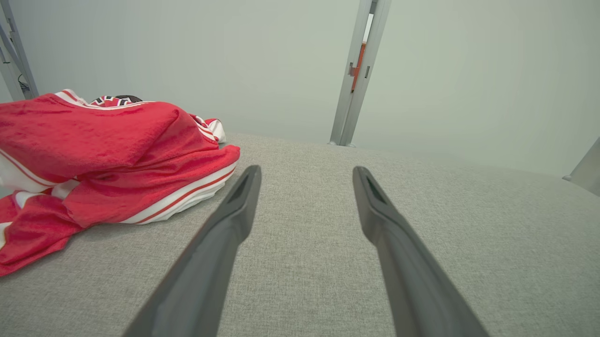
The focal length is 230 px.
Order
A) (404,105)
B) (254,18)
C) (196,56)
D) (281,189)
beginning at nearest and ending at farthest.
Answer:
1. (281,189)
2. (254,18)
3. (196,56)
4. (404,105)

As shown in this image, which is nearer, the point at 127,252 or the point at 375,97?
the point at 127,252

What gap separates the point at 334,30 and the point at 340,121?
0.885 feet

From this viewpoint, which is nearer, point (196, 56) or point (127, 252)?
point (127, 252)

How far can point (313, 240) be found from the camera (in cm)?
24.5

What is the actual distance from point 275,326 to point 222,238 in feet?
0.49

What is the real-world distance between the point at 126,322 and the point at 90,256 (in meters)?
0.08

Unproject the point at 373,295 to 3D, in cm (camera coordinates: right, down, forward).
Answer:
(6.8, 12.3, 20.4)

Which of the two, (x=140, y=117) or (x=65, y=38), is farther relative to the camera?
(x=65, y=38)

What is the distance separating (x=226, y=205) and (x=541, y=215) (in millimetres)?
498

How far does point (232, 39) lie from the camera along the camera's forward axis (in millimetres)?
640

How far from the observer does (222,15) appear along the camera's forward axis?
0.61 metres

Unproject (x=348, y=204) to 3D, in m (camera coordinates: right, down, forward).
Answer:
(0.065, 0.058, 0.300)

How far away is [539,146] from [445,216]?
0.85 meters

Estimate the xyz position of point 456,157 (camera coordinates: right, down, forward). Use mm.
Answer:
(572, -11, 816)

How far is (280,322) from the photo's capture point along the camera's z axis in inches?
7.03

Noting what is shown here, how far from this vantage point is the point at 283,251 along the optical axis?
0.752 feet

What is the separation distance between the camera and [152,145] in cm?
21.8

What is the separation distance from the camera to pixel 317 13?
0.61 meters

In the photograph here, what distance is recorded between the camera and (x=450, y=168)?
45.6 centimetres

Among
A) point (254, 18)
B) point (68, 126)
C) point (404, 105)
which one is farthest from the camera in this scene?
point (404, 105)

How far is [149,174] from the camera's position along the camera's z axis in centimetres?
22.4

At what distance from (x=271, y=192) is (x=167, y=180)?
12.4 centimetres
